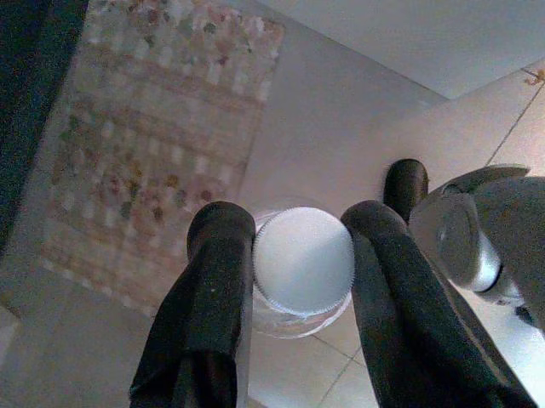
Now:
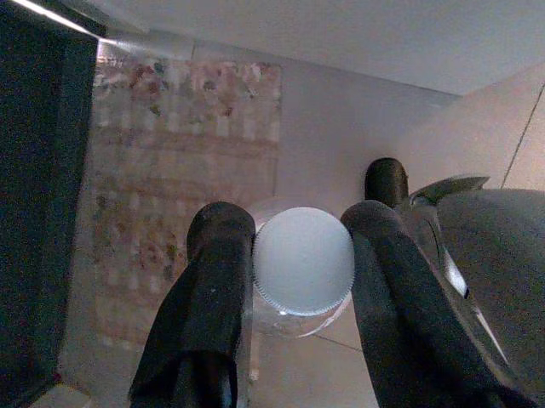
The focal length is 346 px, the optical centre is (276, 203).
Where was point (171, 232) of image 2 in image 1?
[138, 169]
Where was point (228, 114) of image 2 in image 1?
[222, 62]
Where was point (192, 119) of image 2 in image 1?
[185, 59]
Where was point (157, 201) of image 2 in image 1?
[129, 134]
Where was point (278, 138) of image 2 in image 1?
[266, 99]
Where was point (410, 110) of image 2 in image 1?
[399, 101]
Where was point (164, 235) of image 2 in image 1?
[130, 170]
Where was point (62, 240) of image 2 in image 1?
[23, 151]
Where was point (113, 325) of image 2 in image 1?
[58, 251]
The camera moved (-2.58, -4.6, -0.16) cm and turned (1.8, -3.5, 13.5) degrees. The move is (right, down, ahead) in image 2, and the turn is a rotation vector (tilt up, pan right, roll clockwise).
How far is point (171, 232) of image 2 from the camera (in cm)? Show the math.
Match in image 1: (138, 169)
Lens distortion: small
Without the rotation = (138, 169) rotated by (-1.8, 3.5, -13.5) degrees = (159, 210)
Parallax in y = 210 - 232 = -22 px
Pixels from centre = 210 - 203 = 7 px
Depth = (focal length * move down - pixels from centre * move ahead) / parallax = (346 * (-4.6) - 7 * (-0.16)) / (-22) = (-1591.6 - (-1.12)) / (-22) = -1590.48 / (-22) = 72.3 cm
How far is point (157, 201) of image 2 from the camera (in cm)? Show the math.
Match in image 1: (129, 134)
Lens distortion: small
Without the rotation = (129, 134) rotated by (-1.8, 3.5, -13.5) degrees = (143, 179)
Parallax in y = 179 - 201 = -22 px
Pixels from centre = 179 - 203 = -24 px
Depth = (focal length * move down - pixels from centre * move ahead) / parallax = (346 * (-4.6) - (-24) * (-0.16)) / (-22) = (-1591.6 - 3.84) / (-22) = -1595.44 / (-22) = 72.5 cm
